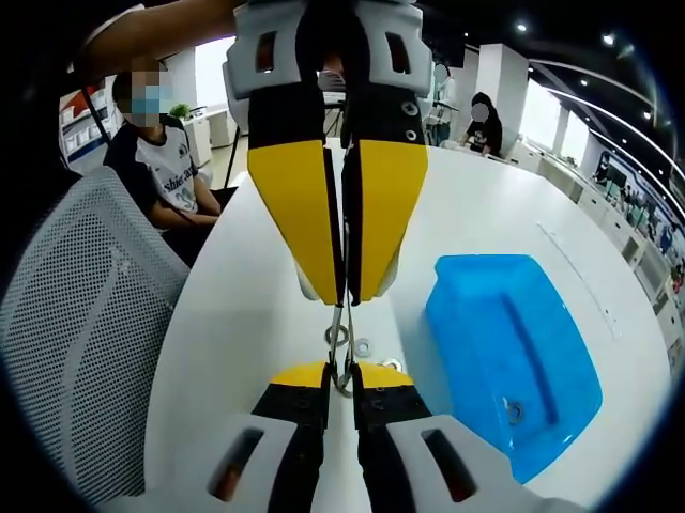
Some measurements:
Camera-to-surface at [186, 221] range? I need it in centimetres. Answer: 59.1cm
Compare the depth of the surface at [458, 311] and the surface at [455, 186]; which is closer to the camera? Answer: The surface at [458, 311]
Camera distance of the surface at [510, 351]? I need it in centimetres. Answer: 14.9cm
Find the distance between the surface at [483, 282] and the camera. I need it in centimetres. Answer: 17.7cm
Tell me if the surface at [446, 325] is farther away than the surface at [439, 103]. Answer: No
